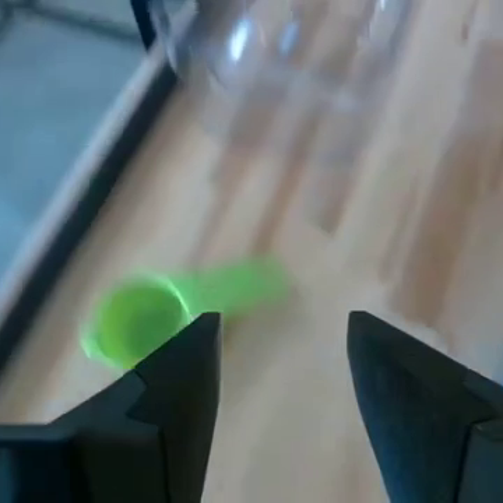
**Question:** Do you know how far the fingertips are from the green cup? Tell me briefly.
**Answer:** The green cup lies roughly 8.8 inches from the fingertips.

